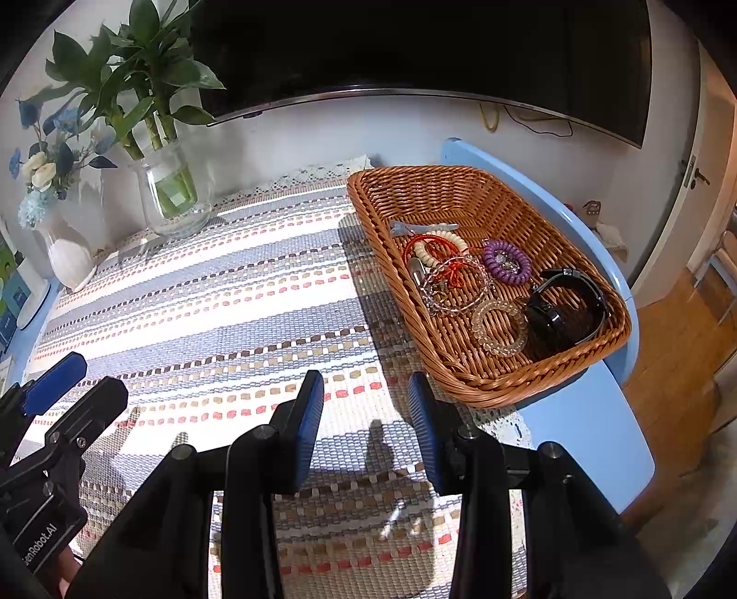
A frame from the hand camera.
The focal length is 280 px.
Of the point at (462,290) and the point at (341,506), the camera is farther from the point at (462,290).
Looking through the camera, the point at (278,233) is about 35.2 cm away.
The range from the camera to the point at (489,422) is 18.0 cm.
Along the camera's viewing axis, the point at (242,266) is 31.5 cm out.
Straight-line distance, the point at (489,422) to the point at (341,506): 11.9 cm.
